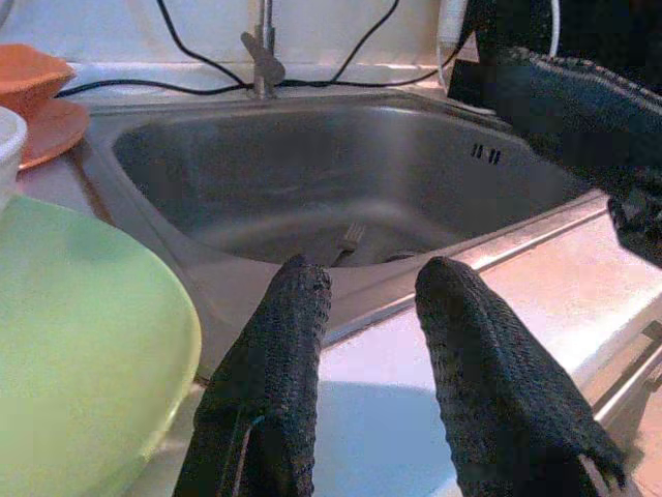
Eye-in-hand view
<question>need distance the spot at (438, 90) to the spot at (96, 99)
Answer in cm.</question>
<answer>Taking depth into account, the spot at (438, 90) and the spot at (96, 99) are 53.4 centimeters apart.</answer>
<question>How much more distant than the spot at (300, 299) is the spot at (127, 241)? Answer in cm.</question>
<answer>The spot at (127, 241) is more remote from the camera than the spot at (300, 299) by 12.1 centimeters.</answer>
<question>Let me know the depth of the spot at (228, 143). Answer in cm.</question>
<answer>The spot at (228, 143) appears at a camera distance of 51.5 centimeters.</answer>
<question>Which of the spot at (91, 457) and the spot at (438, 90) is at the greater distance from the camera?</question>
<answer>Ranking the spot at (91, 457) and the spot at (438, 90) by depth, the farther comes out as the spot at (438, 90).</answer>
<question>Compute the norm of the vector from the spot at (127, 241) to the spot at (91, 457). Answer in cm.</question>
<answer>In the real scene, the spot at (127, 241) and the spot at (91, 457) are separated by 11.7 centimeters, point to point.</answer>
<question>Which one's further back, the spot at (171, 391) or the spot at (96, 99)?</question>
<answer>Comparing the spot at (171, 391) with the spot at (96, 99), the object at greater depth is the spot at (96, 99).</answer>
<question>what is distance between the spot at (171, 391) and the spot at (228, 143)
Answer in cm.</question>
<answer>In the real scene, the spot at (171, 391) and the spot at (228, 143) are separated by 42.9 centimeters, point to point.</answer>
